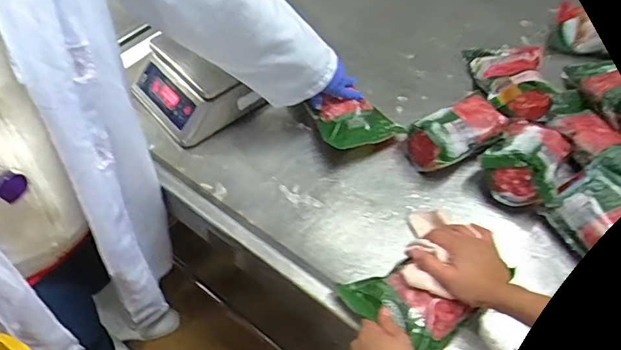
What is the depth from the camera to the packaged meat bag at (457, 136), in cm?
88.5
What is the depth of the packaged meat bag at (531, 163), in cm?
83.8
